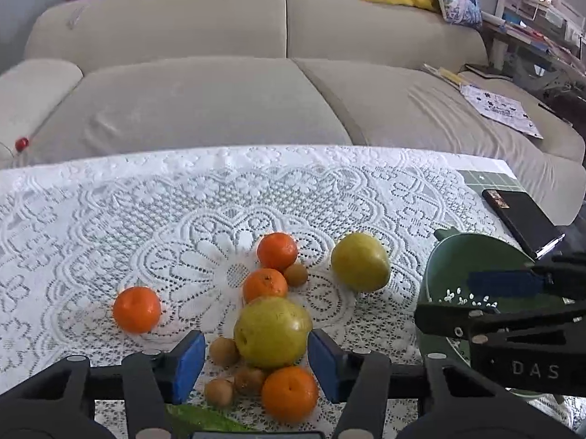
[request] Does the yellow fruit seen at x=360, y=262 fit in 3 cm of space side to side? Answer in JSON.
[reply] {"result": false}
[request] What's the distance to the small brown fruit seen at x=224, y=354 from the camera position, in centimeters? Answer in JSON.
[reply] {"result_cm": 29.7}
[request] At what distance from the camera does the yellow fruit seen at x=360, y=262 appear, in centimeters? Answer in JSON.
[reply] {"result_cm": 34.1}
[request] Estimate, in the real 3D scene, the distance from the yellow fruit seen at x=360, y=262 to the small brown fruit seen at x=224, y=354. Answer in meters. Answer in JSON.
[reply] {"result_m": 0.163}
